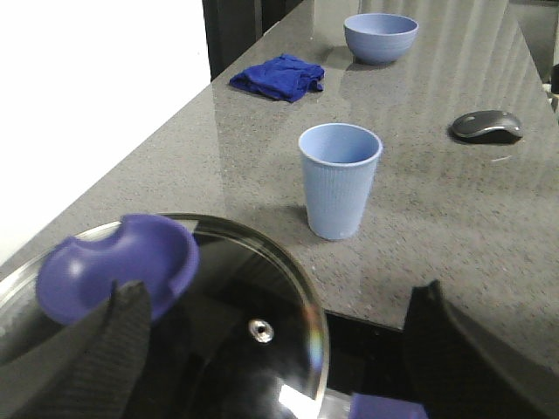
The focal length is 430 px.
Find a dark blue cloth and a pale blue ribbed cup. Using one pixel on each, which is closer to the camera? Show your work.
Dark blue cloth: pixel (284, 78), depth: about 77.4 cm
Pale blue ribbed cup: pixel (341, 153), depth: about 46.5 cm
Depths: 46.5 < 77.4
Closer to the camera: pale blue ribbed cup
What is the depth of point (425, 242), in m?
0.470
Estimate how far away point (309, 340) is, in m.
0.203
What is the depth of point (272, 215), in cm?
50.9
